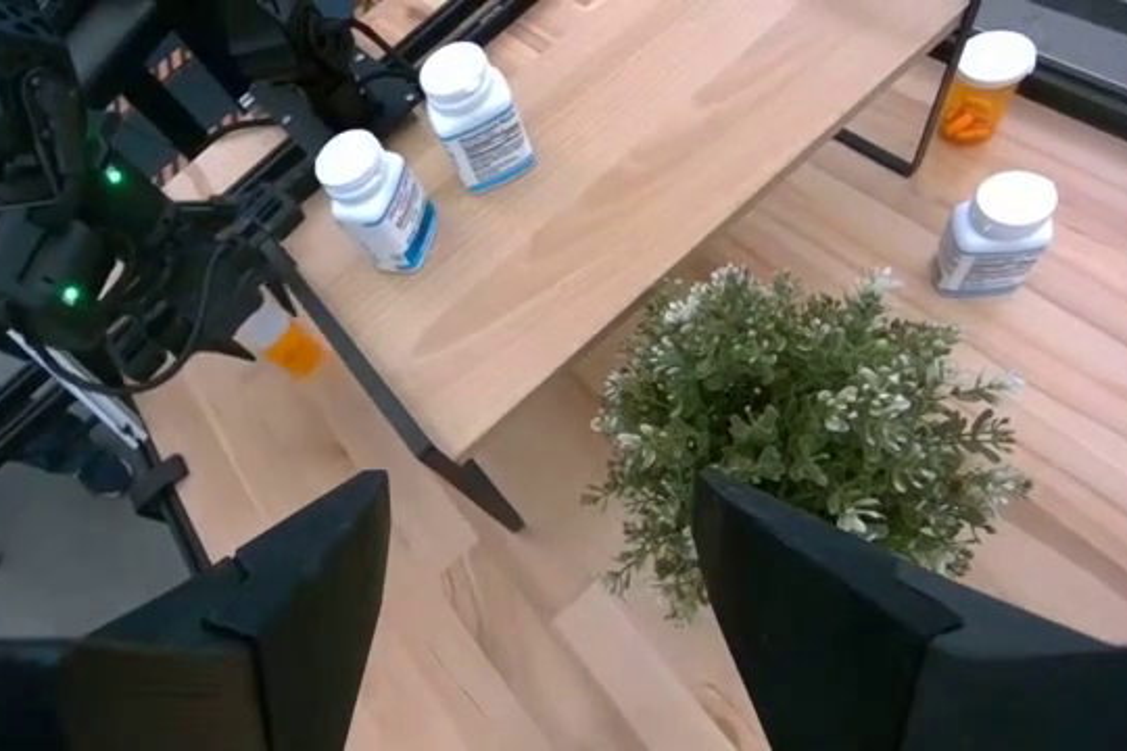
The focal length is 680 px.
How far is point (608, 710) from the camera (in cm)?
43.0
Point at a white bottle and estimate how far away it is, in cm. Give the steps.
Pixel: (470, 101)
Endpoints: (446, 46), (500, 184)
Span in the image = sqrt((500 - 446)^2 + (184 - 46)^2) = 148 px
Real span: about 8.9 cm
Depth = focal length * real span / span in the image = 680 * 8.9 / 148 = 40.9 cm
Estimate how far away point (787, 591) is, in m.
0.08
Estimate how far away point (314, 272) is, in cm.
47.1
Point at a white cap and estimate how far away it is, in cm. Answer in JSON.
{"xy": [998, 61], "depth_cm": 45.2}
